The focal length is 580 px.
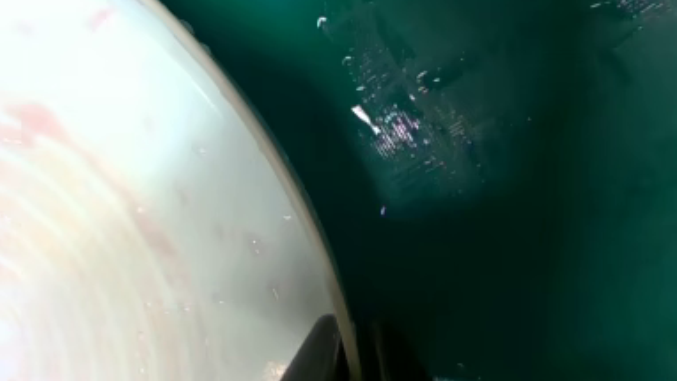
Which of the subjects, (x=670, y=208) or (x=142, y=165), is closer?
(x=670, y=208)

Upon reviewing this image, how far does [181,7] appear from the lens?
9.8cm

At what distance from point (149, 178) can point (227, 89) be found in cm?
2.4

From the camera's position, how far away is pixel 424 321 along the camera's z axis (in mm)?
100

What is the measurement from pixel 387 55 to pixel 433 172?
0.79 inches

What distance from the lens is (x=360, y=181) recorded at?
96mm

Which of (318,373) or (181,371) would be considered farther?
(181,371)

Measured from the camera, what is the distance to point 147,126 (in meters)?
0.11

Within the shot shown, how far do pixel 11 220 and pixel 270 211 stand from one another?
5.8cm

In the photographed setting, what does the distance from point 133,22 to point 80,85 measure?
17 mm

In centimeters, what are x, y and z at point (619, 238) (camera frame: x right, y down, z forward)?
(4.3, 0.7, 8.7)

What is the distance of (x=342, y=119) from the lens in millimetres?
94

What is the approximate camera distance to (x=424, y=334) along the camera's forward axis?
0.329 ft

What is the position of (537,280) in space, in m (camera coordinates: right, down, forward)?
(0.032, 0.014, 0.092)

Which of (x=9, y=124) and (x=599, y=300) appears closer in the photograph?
(x=599, y=300)

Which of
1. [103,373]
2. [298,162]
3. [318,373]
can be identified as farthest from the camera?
[103,373]

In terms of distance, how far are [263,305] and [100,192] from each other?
3.8 cm

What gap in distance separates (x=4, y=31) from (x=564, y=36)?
10.2 cm

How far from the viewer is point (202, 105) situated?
10.2 centimetres

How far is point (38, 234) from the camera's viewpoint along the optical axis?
0.392 ft

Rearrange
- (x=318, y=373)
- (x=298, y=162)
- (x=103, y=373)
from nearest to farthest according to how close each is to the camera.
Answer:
(x=318, y=373), (x=298, y=162), (x=103, y=373)

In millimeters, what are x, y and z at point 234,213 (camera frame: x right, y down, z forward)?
(-18, 4, 105)

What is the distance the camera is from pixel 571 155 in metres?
0.09
